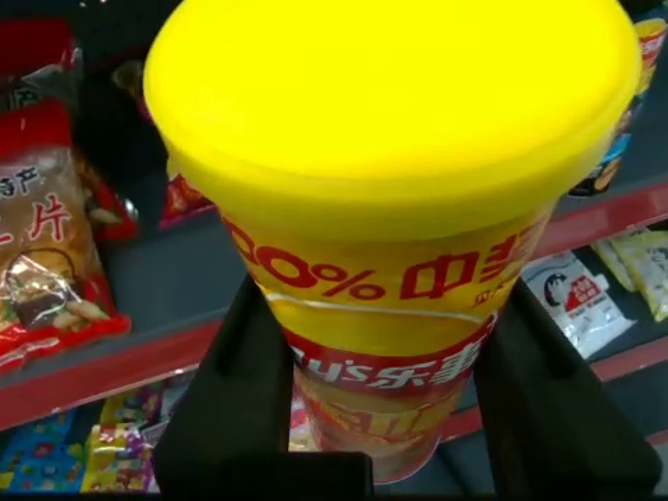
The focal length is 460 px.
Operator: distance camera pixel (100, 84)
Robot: About 56.1cm
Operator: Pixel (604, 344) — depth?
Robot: About 78.9cm
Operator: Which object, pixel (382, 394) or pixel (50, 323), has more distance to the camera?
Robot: Pixel (50, 323)
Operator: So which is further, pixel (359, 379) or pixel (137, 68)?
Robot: Pixel (137, 68)
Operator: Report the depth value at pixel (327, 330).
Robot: About 7.3cm
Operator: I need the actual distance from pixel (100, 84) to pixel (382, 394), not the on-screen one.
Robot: About 60.2cm
